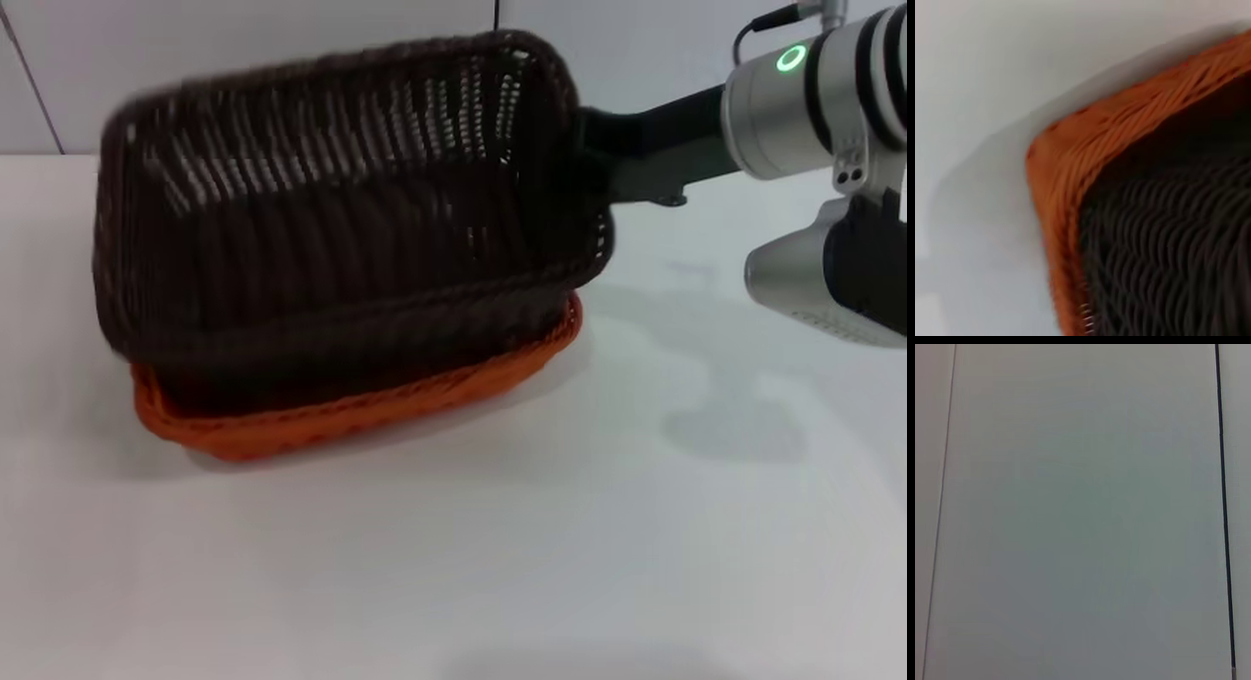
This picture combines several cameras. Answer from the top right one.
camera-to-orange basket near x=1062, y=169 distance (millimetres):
227
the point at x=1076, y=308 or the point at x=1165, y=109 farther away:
point at x=1076, y=308
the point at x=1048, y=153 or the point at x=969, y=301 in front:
point at x=1048, y=153
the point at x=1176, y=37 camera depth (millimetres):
326
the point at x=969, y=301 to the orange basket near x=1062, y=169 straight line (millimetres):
170
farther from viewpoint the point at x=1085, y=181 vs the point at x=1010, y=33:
point at x=1010, y=33
